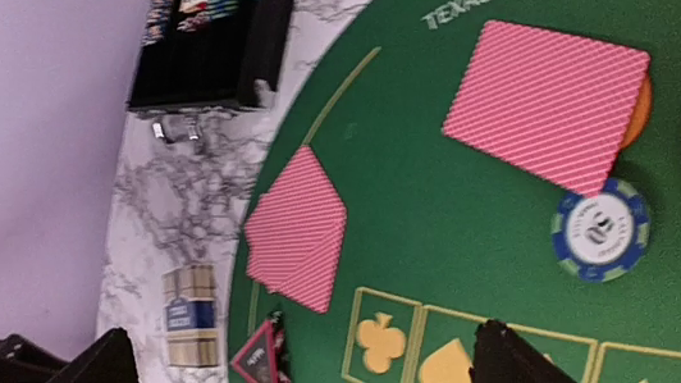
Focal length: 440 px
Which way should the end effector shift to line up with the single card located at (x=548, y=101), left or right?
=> Right
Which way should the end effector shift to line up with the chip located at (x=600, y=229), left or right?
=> Right
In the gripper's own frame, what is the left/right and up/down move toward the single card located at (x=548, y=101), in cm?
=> Right by 10.8 centimetres, then up by 2.5 centimetres
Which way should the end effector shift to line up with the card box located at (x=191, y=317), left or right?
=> Left
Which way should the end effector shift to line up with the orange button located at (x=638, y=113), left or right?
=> Right
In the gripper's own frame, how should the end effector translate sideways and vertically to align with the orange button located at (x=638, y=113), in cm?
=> Right by 13.3 centimetres, then up by 3.4 centimetres
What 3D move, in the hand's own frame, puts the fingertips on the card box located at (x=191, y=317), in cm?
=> Left by 9.0 centimetres, then down by 19.3 centimetres, then forward by 17.3 centimetres
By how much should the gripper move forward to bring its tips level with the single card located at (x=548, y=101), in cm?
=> 9.8 centimetres
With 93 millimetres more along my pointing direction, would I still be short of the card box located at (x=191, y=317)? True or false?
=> True
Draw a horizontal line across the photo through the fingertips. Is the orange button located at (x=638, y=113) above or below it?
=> Above
